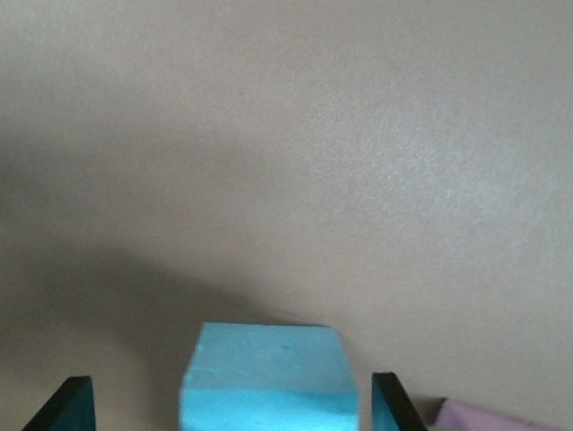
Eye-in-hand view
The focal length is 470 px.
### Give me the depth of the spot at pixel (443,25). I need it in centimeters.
20cm

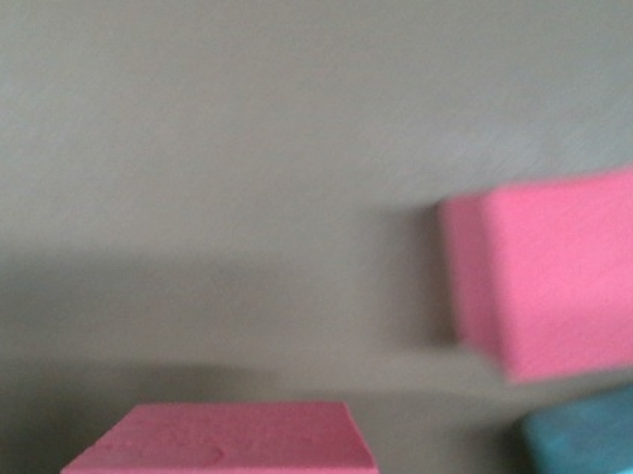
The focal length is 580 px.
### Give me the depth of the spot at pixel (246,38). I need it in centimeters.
23cm

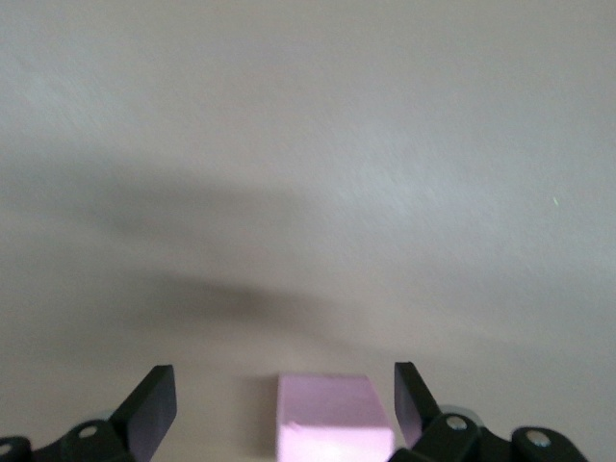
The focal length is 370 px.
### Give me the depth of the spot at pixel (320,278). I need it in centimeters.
25cm

